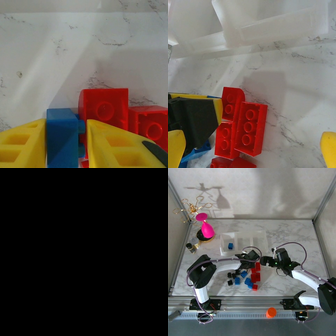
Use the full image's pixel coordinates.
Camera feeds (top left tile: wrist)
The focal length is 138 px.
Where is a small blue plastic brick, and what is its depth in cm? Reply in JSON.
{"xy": [61, 138], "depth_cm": 8.3}
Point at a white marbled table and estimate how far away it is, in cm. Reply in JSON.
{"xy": [24, 52], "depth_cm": 10.8}
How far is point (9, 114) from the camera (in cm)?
10.8
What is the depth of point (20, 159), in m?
0.051
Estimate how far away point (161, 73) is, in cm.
12.2
